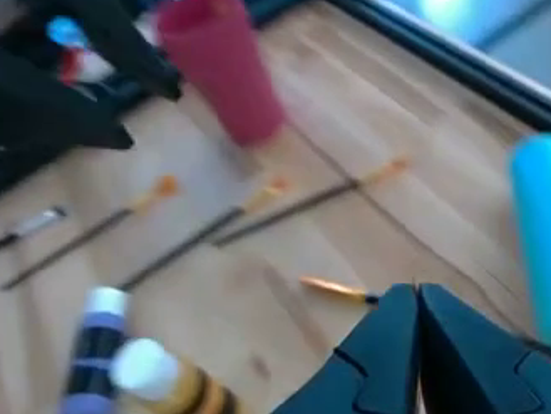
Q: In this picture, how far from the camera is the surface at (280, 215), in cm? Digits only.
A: 45.8
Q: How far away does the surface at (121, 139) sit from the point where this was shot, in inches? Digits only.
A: 7.4
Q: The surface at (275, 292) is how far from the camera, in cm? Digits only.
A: 41.2
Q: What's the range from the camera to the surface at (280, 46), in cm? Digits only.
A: 61.7
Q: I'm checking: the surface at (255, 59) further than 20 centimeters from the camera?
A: Yes
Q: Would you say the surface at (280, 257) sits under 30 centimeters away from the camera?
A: No
